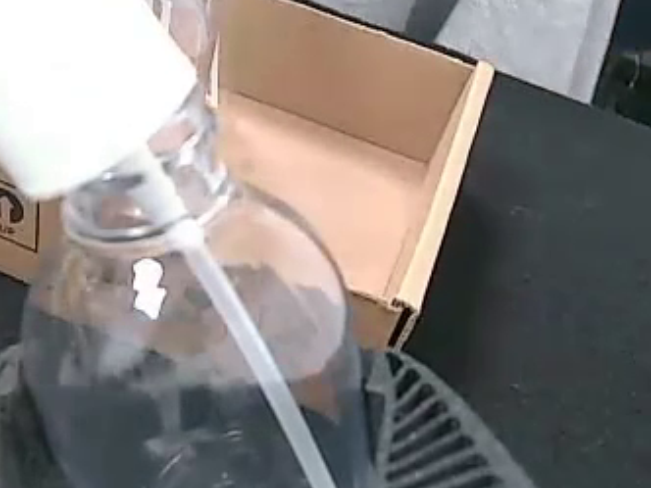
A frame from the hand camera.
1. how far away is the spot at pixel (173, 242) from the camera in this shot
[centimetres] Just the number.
10.0
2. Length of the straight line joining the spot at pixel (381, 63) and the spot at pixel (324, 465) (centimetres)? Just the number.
25.6
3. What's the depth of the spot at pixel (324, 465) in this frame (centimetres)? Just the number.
10.9
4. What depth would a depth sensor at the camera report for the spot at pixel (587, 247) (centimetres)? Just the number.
35.3
